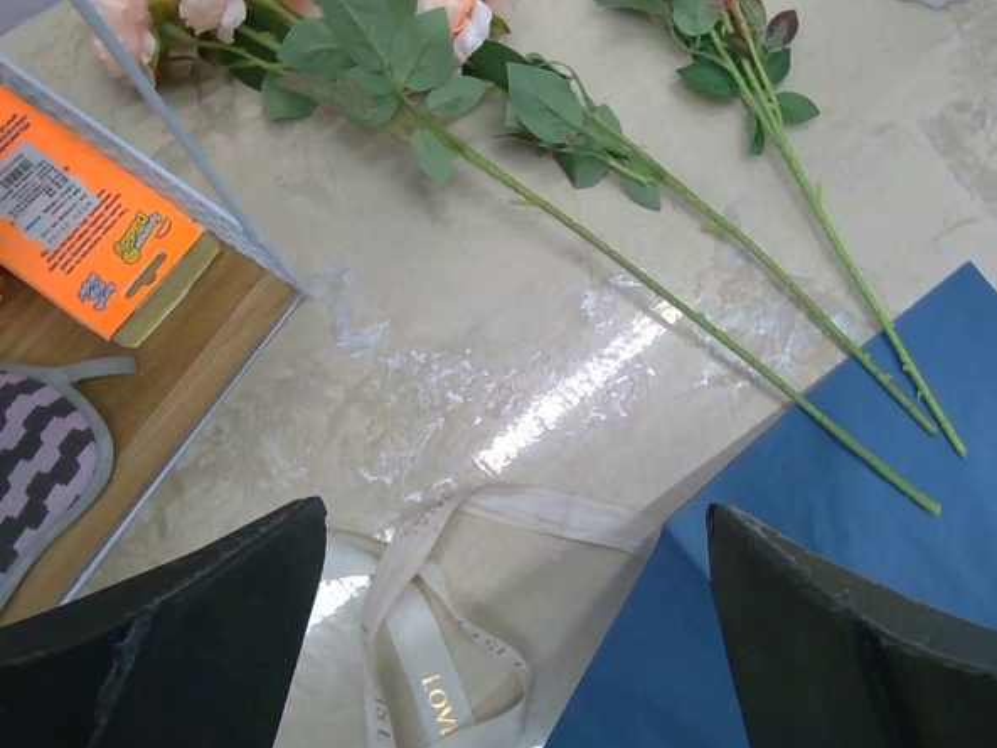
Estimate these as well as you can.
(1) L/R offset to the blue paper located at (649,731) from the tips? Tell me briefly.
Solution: 4.3 cm to the right.
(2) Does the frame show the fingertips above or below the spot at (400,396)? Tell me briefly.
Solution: In the frame, the fingertips are below the spot at (400,396).
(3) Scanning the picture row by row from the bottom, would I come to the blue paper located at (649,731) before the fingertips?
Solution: Yes.
